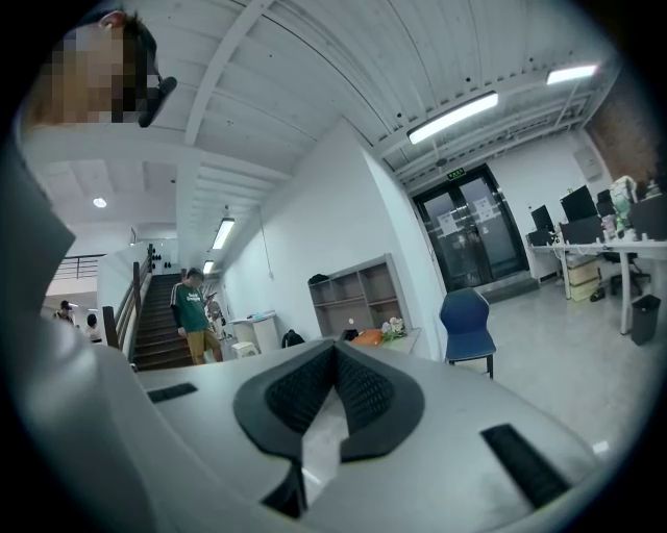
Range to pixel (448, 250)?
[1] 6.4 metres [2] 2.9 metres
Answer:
2
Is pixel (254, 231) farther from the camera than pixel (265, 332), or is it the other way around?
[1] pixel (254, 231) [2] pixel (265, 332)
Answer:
1
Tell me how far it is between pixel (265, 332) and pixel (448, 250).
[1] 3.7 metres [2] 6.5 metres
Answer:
1
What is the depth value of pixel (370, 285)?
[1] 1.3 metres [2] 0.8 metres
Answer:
1
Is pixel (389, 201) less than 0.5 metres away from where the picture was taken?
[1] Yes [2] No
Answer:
2
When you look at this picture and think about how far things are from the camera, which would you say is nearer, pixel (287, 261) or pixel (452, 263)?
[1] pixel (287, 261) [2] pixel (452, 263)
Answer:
1
